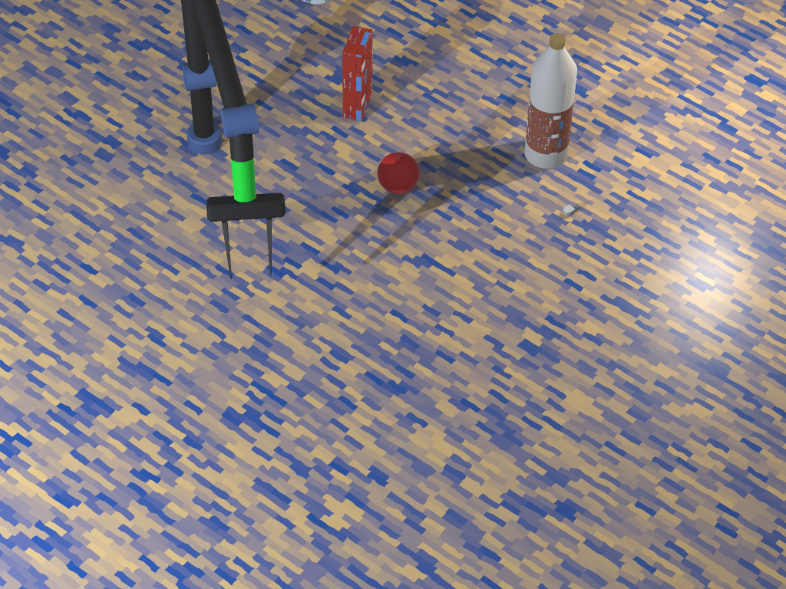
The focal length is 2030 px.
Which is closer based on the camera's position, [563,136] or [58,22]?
[563,136]

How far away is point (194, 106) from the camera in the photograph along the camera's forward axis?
4.032m

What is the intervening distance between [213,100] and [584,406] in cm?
106.9

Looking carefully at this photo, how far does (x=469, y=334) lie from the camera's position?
12.513 feet

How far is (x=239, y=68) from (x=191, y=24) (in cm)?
39.8

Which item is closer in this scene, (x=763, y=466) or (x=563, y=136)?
(x=763, y=466)

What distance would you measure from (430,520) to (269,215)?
2.029ft

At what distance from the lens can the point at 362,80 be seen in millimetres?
4099

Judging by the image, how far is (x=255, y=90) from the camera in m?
4.237

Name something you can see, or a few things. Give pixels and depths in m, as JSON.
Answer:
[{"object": "bottle", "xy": [550, 105], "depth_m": 3.968}]

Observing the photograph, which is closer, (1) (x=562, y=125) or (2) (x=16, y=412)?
(2) (x=16, y=412)

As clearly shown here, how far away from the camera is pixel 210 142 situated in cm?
409.0

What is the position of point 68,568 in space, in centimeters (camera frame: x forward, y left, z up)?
(346.5, 55.2, -46.7)

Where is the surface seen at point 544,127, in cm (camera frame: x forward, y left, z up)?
(401.6, -29.9, 32.9)

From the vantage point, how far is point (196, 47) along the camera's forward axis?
12.868 feet

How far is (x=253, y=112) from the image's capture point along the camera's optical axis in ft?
11.738

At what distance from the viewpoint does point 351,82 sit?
4.105 meters

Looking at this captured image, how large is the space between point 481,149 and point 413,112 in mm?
175
